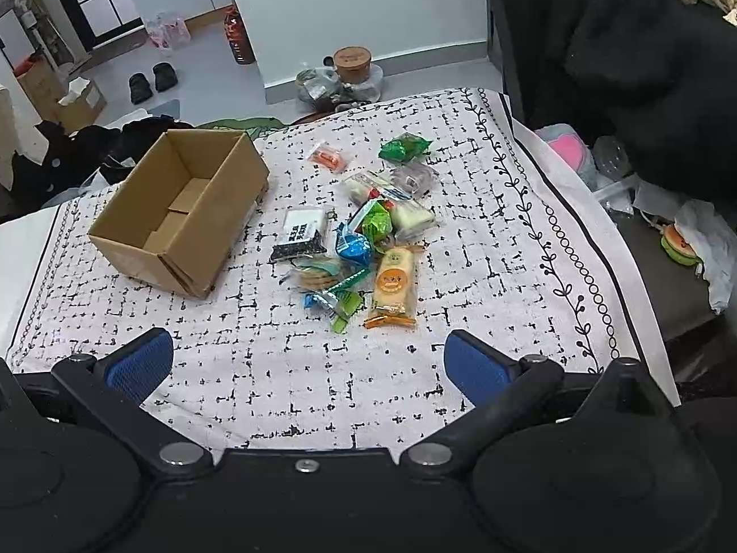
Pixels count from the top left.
Prompt: Does the orange packet at pixel (393, 286) have a width above 3 centimeters?
a) Yes
b) No
Response: a

Prompt: How should the black-and-white packet at pixel (302, 232) be displaced, using the camera's left/right, up/down and forward/back directions, so that it sits where the orange packet at pixel (393, 286) is?
a) right by 9.1 centimeters; down by 5.3 centimeters; back by 7.5 centimeters
b) left by 9.1 centimeters; down by 5.3 centimeters; back by 7.5 centimeters
c) left by 9.1 centimeters; up by 5.3 centimeters; back by 7.5 centimeters
d) right by 9.1 centimeters; up by 5.3 centimeters; back by 7.5 centimeters
Response: a

